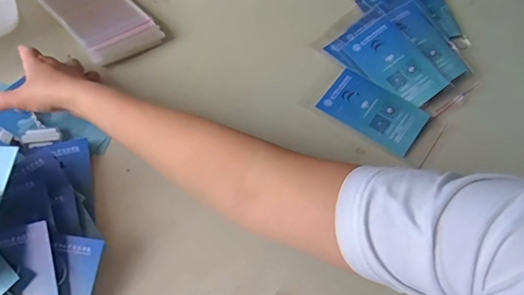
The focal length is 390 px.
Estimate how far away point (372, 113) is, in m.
0.518
